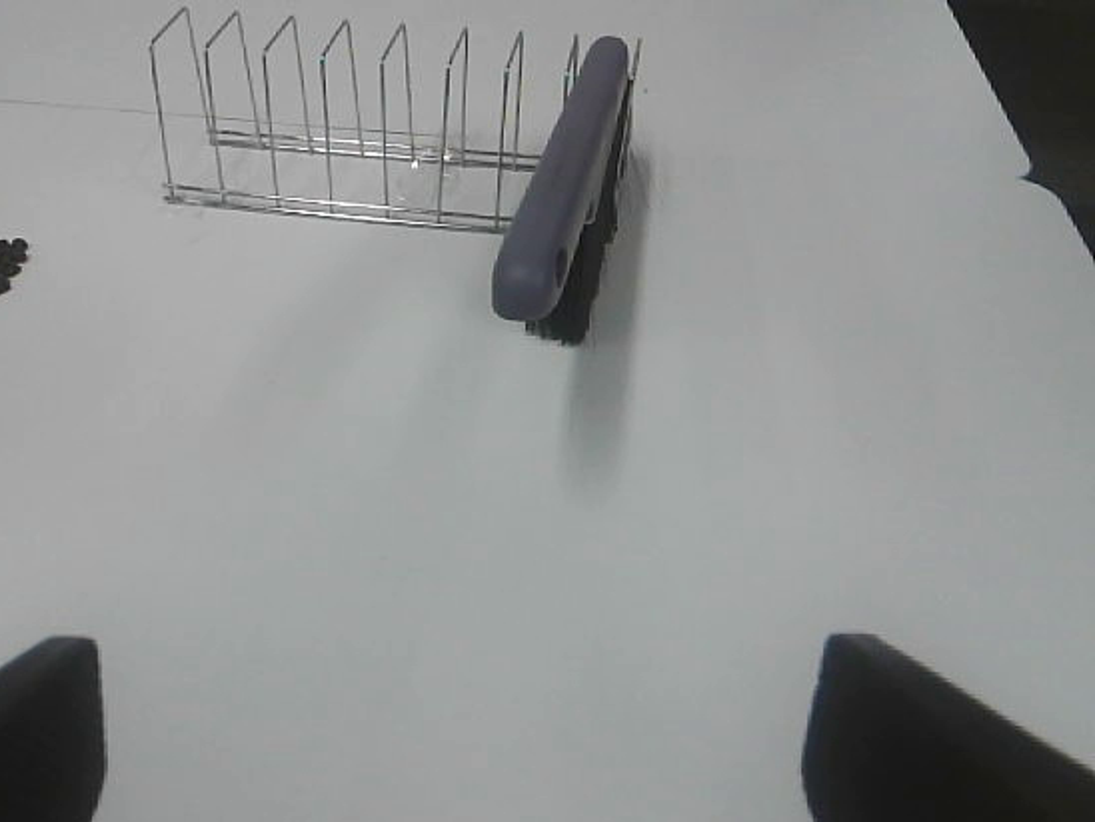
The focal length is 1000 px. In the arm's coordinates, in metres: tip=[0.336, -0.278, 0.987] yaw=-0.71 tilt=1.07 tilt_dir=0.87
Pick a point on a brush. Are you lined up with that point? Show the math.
Brush: pixel (566, 181)
Spot straight below the gripper: below the picture
Gap right in the picture ≈ 0.053 m
Gap up in the picture ≈ 0.334 m
Picture right, in the arm's axes = (cos(yaw), sin(yaw)) = (cos(-0.71), sin(-0.71)) = (0.758, -0.652)
Picture up, in the arm's axes = (-sin(yaw), cos(yaw)) = (0.652, 0.758)
Move = gap right × picture right + gap up × picture up = 0.053 × (0.758, -0.652) + 0.334 × (0.652, 0.758) = (0.258, 0.219) m
Goal = tip + move = (0.336, -0.278) + (0.258, 0.219) = (0.594, -0.059) m
Distance to move = √(0.258² + 0.219²) = 0.338 m
Lined up (within 0.02 m)? 0.338 ≥ 0.02, so no
